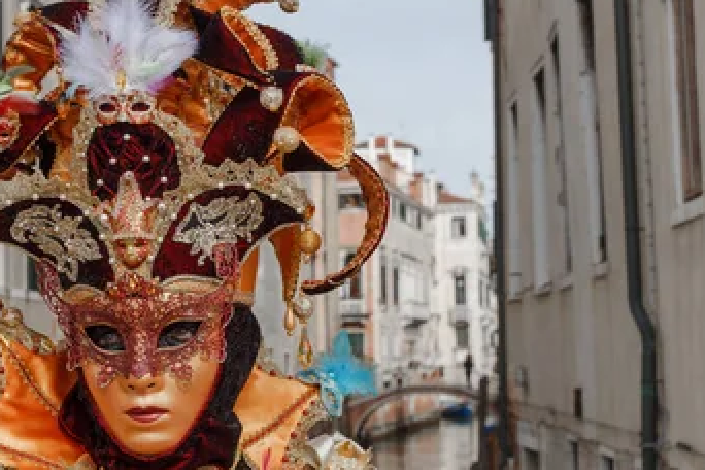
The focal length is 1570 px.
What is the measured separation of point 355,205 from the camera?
155 ft

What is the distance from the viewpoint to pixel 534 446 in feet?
49.2

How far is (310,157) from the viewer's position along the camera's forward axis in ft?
10.8

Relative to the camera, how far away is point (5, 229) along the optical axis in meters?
3.13

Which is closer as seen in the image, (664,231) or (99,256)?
(99,256)

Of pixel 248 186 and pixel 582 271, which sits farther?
pixel 582 271

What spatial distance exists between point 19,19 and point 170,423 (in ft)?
2.91

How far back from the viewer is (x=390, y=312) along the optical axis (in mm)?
61959

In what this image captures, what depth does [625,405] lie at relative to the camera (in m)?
10.1

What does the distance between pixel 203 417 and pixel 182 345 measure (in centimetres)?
18

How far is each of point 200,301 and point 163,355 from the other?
0.42 ft

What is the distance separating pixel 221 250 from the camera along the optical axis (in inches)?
123

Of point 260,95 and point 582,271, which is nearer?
point 260,95

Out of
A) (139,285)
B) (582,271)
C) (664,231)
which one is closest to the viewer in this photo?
(139,285)

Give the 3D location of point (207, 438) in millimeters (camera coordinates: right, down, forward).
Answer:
(-295, 412, 3178)

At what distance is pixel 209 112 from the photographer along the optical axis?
10.9 ft

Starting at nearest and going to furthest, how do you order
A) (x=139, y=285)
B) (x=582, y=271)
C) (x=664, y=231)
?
(x=139, y=285) < (x=664, y=231) < (x=582, y=271)

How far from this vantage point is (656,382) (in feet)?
29.3

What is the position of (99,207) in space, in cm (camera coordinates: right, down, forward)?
(-49, -5, 305)

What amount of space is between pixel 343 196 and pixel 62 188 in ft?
164

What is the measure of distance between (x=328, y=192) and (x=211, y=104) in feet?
128

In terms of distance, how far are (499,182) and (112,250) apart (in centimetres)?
1465

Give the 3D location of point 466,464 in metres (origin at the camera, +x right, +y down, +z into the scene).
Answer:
(3.55, 7.13, 48.81)
